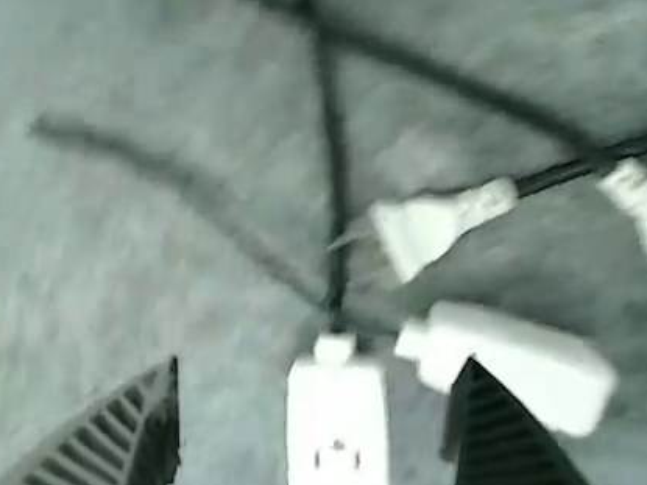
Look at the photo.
please estimate depth for the spot at <465, 351>
Round it.

0.20 m

Is the spot at <13, 105> at less than 0.53 m from the camera? True or false?

true

Depth to the spot at <325, 197>, please. Round it.

0.22 m

Estimate the camera's range to the spot at <152, 36>. Round it.

0.21 m

I'd like to know the distance between the spot at <445, 144> and the spot at <465, 351>. Round it.

0.06 m

does the camera sit more than 0.3 m from the spot at <445, 144>
True or false?

false

Depth estimate for the spot at <0, 421>, please. Round it.

0.24 m

From where this photo was taken, how far away is the spot at <187, 281>? Round it.

0.23 m

